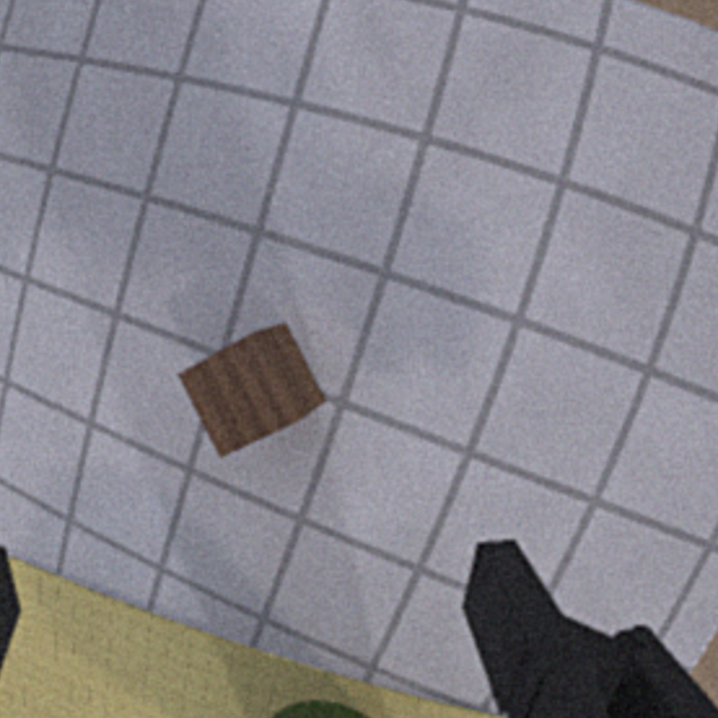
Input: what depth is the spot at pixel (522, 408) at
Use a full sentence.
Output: The spot at pixel (522, 408) appears at a camera distance of 19.8 cm.
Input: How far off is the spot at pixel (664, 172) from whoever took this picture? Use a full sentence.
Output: Relative to the camera, the spot at pixel (664, 172) sits at a depth of 18.0 cm.
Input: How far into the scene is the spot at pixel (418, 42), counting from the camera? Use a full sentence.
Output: From the viewpoint of this photo, the spot at pixel (418, 42) is 18.9 cm away.
